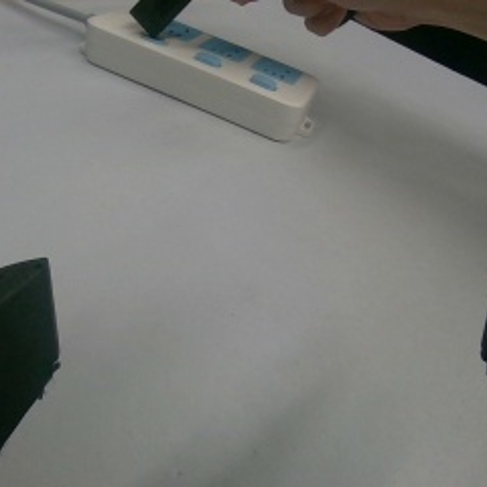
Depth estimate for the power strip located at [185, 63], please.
Estimated at 29.7 cm.
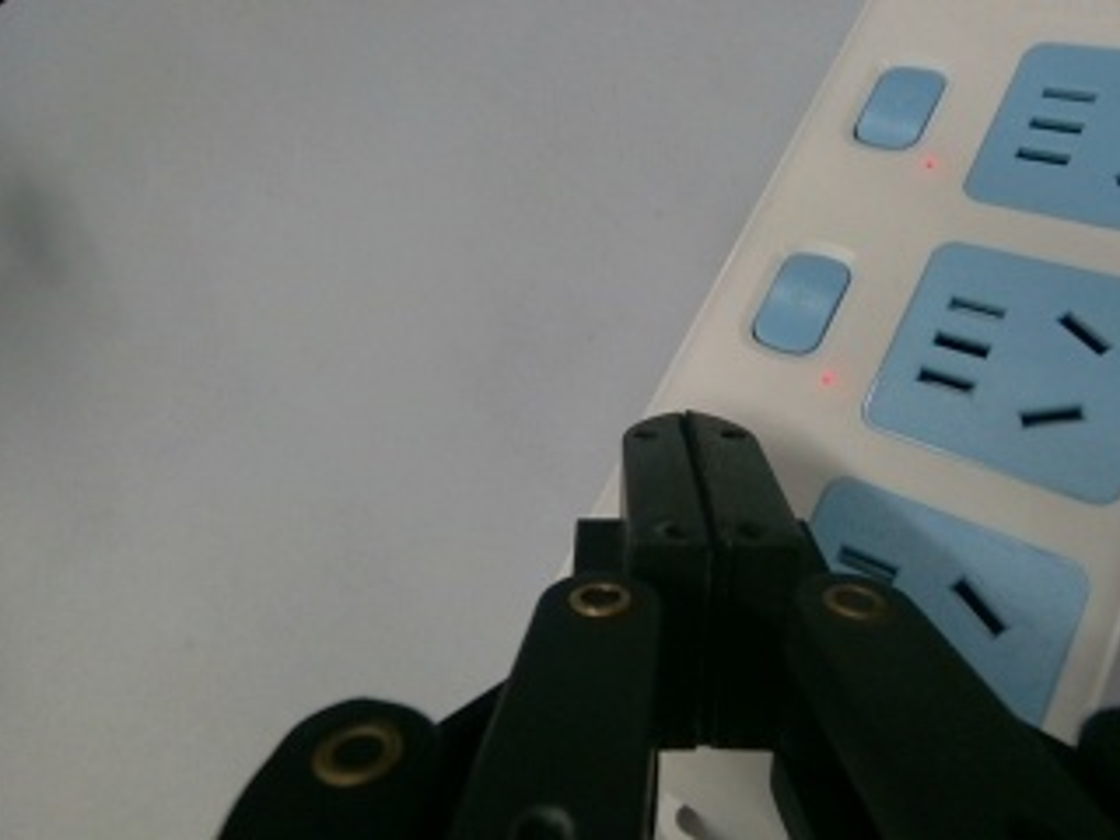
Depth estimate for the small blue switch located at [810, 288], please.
Estimated at 12.3 cm.
